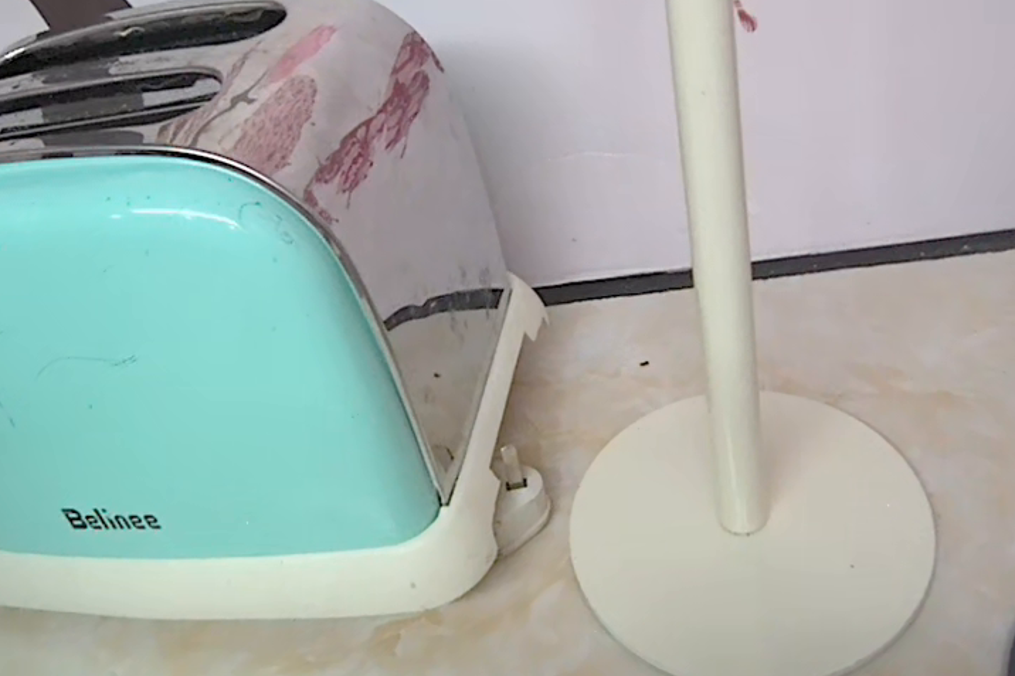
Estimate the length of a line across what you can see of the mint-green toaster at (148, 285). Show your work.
Actual size ~ 25.4 cm
Edges: (48, 34), (281, 616)
Apparent size = sqrt((281 - 48)**2 + (616 - 34)**2) = 627 px
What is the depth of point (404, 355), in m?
0.34
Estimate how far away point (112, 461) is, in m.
0.35
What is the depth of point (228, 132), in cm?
30.8
